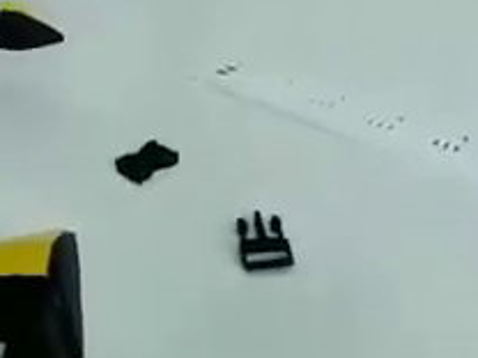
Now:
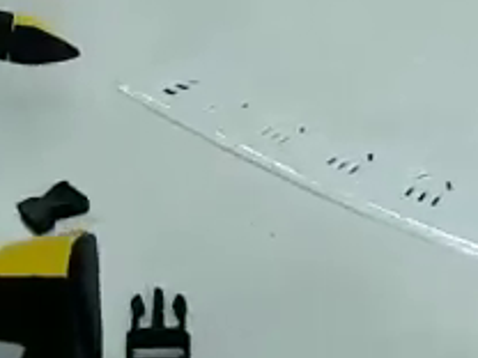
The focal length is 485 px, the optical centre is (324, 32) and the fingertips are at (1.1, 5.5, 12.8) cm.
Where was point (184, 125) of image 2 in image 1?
[241, 98]
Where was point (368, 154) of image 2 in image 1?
[399, 117]
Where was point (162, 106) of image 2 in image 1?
[219, 83]
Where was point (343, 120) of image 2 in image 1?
[372, 93]
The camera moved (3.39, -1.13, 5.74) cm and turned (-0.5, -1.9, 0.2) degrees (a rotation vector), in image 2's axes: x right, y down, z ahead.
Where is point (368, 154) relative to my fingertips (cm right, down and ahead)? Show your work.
In image 1: (399, 117)
Lens distortion: small
Corrected for the turn = (399, 117) rotated by (0.5, 1.9, -0.2) degrees = (416, 113)
Parallax in x = 416 - 368 = 48 px
Pixels from centre = 416 - 324 = 92 px
Depth = (focal length * move right - pixels from centre * move ahead) / parallax = (485 * 3.39 - 92 * 5.74) / 48 = (1644.15 - 528.08) / 48 = 1116.07 / 48 = 23.3 cm
Right of the camera: about 2.1 cm
Down from the camera: about 6.1 cm
Offset = (right, down, depth) - fingertips = (2.1, 6.1, 23.3) - (1.1, 5.5, 12.8) = (1.0, 0.6, 10.5) cm
Between the fingers? no
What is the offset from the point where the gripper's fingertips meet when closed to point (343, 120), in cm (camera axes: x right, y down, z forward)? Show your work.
In image 1: (372, 93)
Lens distortion: small
Corrected for the turn = (372, 93) rotated by (0.5, 1.9, -0.2) degrees = (388, 89)
Parallax in x = 388 - 343 = 45 px
Pixels from centre = 388 - 324 = 64 px
Depth = (focal length * move right - pixels from centre * move ahead) / parallax = (485 * 3.39 - 64 * 5.74) / 45 = (1644.15 - 367.36) / 45 = 1276.79 / 45 = 28.4 cm
Right of the camera = (x - centre x) * depth / focal length = (343 - 324) * 28.4 / 485 = 1.1 cm
Down from the camera = (y - centre y) * depth / focal length = (120 - 32) * 28.4 / 485 = 5.2 cm
Offset = (right, down, depth) - fingertips = (1.1, 5.2, 28.4) - (1.1, 5.5, 12.8) = (0.0, -0.3, 15.6) cm
Between the fingers? no
